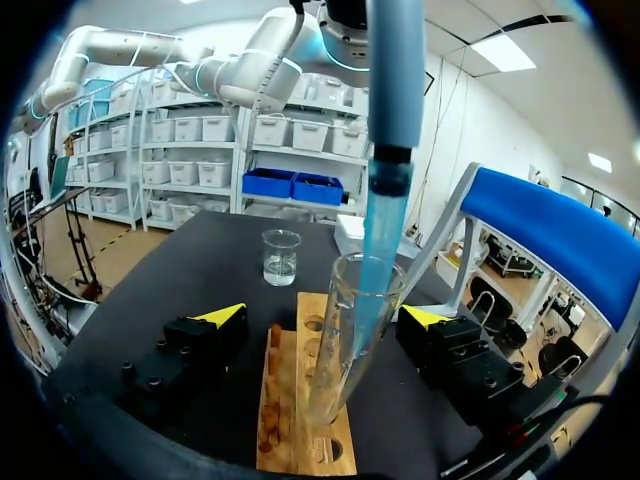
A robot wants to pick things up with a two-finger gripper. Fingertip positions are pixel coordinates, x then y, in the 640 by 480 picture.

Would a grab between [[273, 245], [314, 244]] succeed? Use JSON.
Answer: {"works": false, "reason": "finger_hits_object"}

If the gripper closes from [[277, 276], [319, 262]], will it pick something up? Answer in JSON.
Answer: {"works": false, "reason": "misses"}

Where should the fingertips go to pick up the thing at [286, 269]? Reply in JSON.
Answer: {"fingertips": [[255, 250], [304, 255]]}

